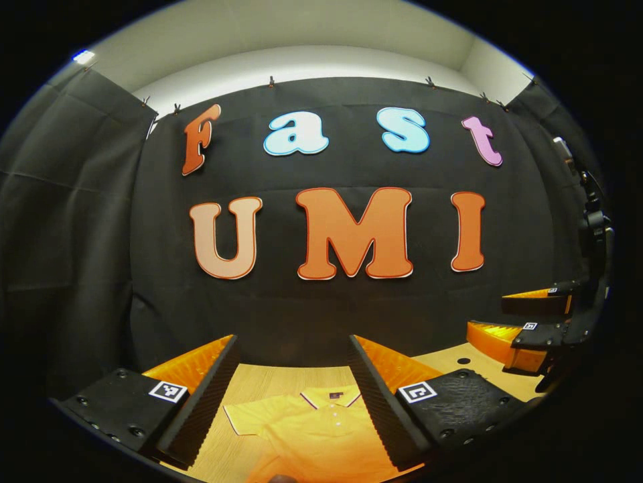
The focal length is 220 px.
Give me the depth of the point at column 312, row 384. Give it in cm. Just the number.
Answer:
55.6
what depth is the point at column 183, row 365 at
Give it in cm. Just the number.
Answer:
8.2
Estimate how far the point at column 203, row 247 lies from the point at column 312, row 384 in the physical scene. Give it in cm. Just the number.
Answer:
66.7
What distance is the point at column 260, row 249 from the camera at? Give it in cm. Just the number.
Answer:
69.2
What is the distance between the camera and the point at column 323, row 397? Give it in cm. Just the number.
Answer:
46.9
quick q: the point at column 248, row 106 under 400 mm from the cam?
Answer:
no
